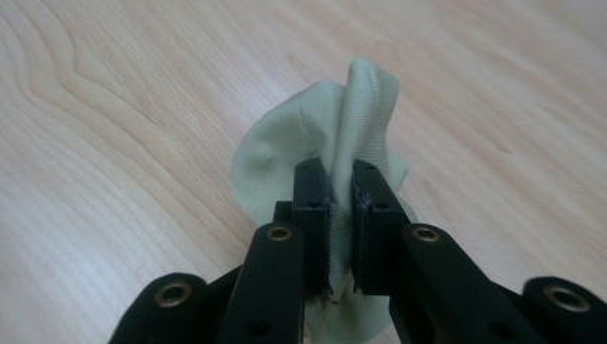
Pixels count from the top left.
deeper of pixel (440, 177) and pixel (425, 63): pixel (425, 63)
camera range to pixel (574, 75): 8.8 inches
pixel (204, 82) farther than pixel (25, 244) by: 1.6 inches
